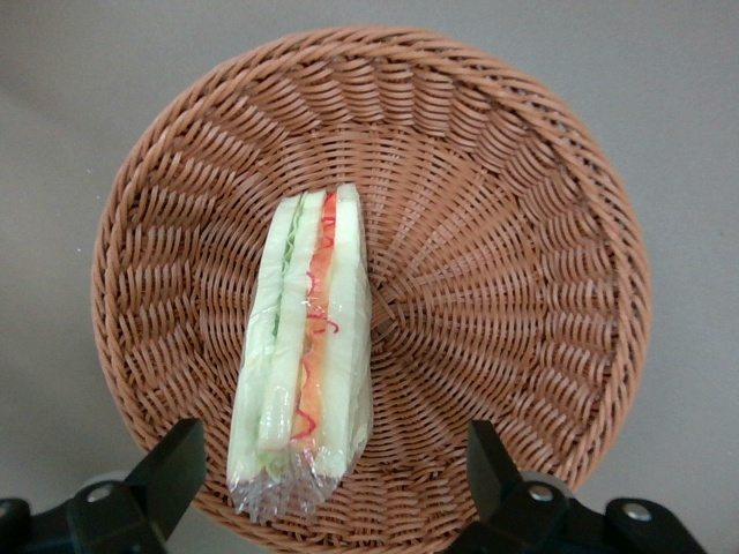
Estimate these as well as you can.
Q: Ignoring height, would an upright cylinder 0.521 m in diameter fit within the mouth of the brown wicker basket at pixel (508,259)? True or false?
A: False.
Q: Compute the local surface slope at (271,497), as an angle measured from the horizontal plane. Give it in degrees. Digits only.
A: 18
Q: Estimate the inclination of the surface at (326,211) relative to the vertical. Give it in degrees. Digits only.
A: 43
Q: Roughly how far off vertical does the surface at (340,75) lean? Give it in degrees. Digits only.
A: 28
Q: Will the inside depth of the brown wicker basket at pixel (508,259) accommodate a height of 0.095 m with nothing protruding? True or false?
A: False.
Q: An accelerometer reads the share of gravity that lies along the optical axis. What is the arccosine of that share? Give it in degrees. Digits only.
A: 11
